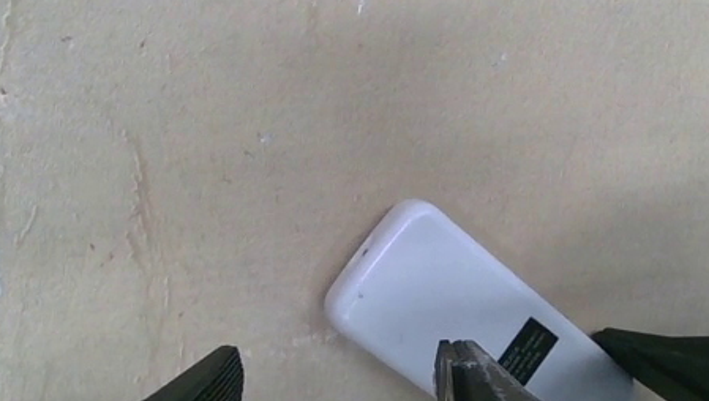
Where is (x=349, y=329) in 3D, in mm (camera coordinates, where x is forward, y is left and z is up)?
(229, 1, -44)

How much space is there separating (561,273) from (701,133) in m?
0.09

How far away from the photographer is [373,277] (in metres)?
0.23

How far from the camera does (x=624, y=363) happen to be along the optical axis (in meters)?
0.26

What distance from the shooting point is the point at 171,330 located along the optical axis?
230mm

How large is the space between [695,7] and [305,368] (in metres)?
0.21

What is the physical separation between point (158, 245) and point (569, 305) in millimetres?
162

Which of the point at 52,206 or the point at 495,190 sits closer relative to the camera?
the point at 52,206

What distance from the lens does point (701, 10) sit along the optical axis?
0.891 ft

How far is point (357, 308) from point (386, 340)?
16 mm

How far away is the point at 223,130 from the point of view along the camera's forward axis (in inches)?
8.90

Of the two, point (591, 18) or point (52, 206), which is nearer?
point (52, 206)

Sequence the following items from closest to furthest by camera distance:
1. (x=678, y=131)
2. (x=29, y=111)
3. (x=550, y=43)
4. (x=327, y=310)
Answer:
1. (x=29, y=111)
2. (x=327, y=310)
3. (x=550, y=43)
4. (x=678, y=131)

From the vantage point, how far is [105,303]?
22.3cm

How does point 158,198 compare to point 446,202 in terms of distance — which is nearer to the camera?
point 158,198

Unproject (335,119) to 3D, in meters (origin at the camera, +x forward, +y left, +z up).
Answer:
(0.236, 0.006, 0.028)

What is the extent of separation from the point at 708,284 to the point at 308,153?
0.623ft

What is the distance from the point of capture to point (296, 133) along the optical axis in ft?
0.76

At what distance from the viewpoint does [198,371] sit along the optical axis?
11.8 centimetres

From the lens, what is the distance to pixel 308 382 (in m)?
0.25

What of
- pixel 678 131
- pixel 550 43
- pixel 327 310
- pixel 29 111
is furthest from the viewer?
pixel 678 131

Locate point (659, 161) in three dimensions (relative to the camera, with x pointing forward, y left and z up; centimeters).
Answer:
(27.6, -12.6, 1.6)

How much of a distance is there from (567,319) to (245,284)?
122 mm
